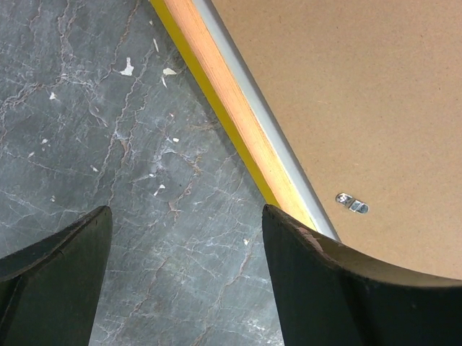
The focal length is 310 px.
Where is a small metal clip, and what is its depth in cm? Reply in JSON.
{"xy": [356, 205], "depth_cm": 23.2}
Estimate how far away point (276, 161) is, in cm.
20.3
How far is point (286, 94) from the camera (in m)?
0.209
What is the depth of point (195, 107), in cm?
20.1
